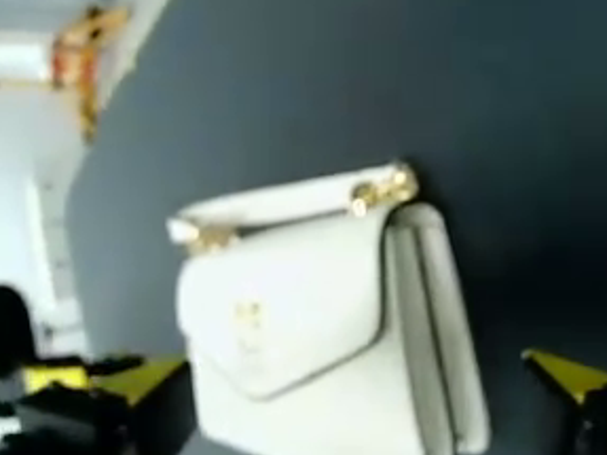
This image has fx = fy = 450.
Out of pixel (x=66, y=45) and pixel (x=580, y=356), closest to the camera is pixel (x=580, y=356).
The range from the camera to pixel (x=489, y=183) is 7.4in.
The scene depth at the bag located at (x=324, y=335) is 7.6in.
Measured from the camera, pixel (x=246, y=386) is 9.6in away.
Along the camera's viewing axis, pixel (x=464, y=242) is 7.9in out.
